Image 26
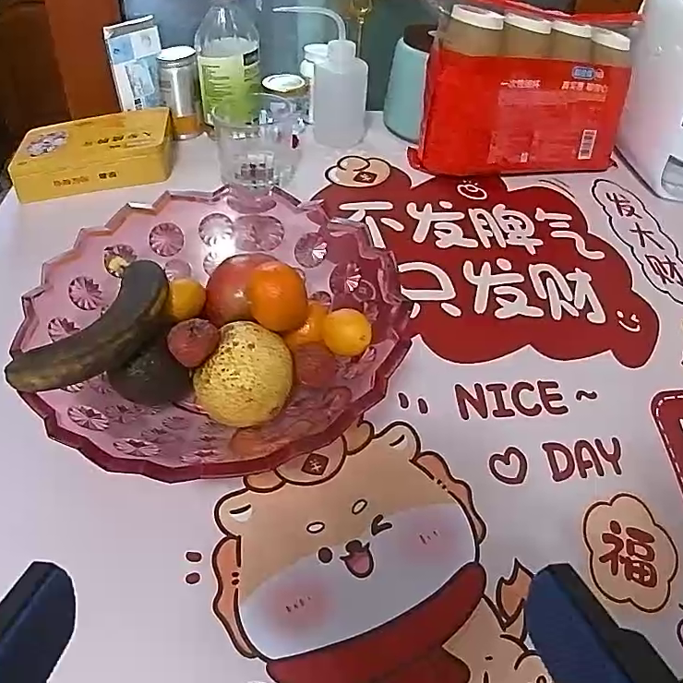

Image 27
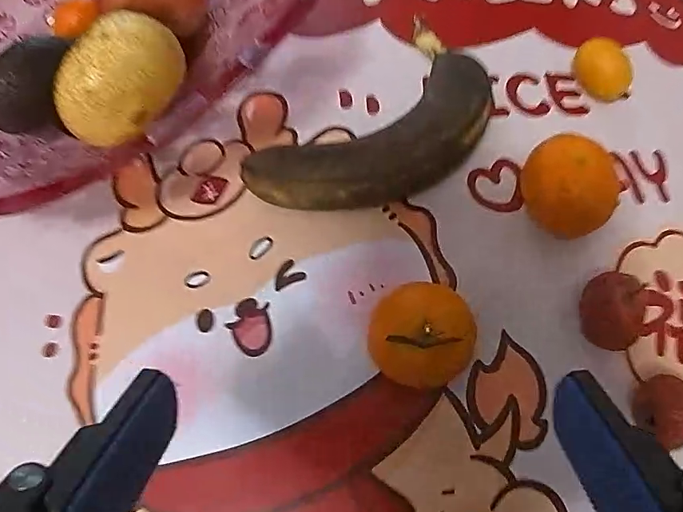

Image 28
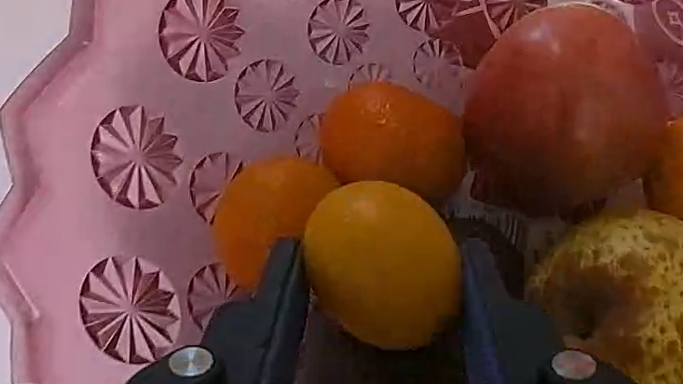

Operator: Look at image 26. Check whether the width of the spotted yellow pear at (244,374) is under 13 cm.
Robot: Yes.
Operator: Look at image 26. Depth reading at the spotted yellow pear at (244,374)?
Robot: The distance between the lens and the spotted yellow pear at (244,374) is 35 cm.
